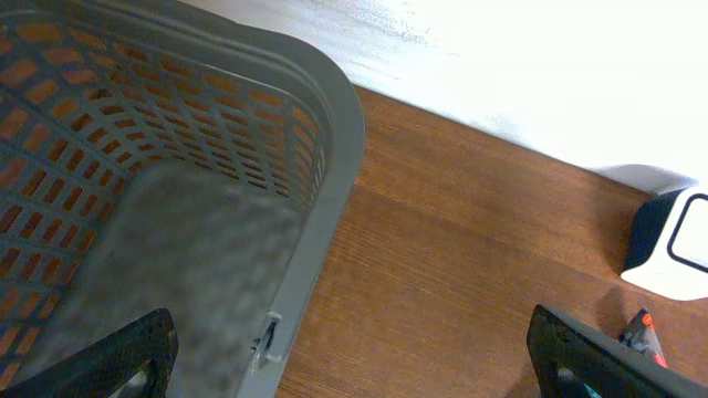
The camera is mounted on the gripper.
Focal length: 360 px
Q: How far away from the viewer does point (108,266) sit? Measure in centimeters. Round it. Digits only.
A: 42
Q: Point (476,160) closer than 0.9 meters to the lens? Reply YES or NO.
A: YES
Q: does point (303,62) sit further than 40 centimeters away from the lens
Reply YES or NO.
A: NO
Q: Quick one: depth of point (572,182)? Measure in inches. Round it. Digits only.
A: 20
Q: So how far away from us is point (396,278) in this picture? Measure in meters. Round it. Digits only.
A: 0.46
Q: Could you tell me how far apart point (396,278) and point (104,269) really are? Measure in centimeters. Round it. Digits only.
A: 35
